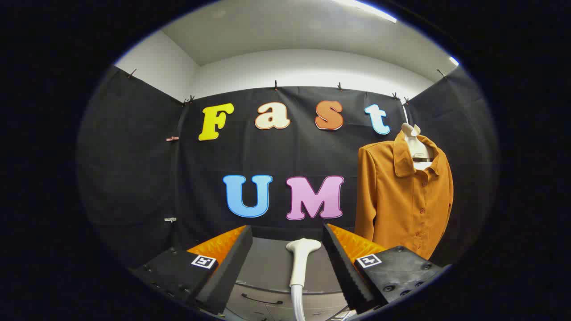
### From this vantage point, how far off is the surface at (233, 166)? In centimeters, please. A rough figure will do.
93

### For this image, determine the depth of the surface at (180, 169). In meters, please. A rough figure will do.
0.93

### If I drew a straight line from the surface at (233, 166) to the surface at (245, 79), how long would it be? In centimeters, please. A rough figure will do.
87

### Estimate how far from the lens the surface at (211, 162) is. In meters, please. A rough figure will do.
0.93

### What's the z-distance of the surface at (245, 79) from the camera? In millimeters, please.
1011

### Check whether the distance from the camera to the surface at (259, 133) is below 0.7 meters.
no

